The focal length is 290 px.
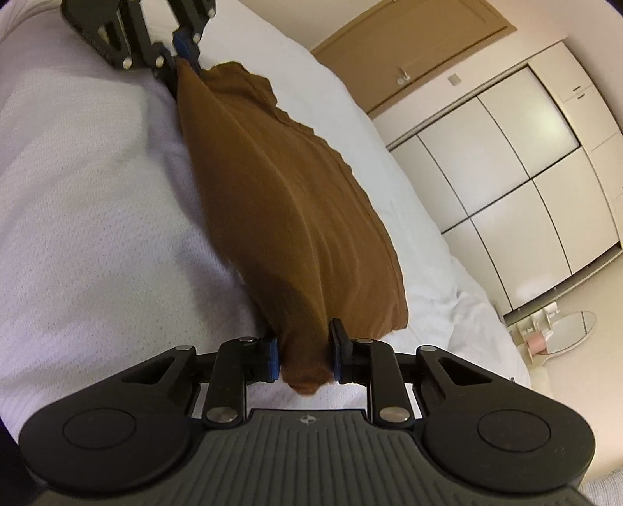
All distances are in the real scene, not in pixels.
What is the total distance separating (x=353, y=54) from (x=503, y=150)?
1.453 m

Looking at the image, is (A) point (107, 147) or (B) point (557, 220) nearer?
(A) point (107, 147)

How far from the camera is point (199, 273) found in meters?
0.132

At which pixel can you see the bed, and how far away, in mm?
(97,233), 98 mm

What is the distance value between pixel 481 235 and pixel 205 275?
2.296 meters

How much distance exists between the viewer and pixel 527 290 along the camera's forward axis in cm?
184.6

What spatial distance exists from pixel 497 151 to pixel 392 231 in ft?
6.313

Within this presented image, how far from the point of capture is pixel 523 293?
1866 mm

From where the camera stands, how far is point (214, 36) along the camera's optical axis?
0.323 meters

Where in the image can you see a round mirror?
(561,331)

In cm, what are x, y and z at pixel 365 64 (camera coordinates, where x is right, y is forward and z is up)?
(45.0, 192.9, 167.3)

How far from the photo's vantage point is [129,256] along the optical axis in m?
0.106

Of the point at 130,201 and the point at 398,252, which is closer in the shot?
the point at 130,201

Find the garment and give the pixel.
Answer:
(288, 202)

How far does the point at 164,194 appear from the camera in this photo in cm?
13.2

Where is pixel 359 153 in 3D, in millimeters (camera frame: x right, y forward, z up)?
(118, 659, 277)

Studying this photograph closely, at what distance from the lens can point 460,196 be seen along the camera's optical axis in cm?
197.2

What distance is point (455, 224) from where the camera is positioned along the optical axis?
80.12 inches

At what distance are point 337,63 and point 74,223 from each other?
260.6 centimetres

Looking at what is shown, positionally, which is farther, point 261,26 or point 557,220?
point 557,220
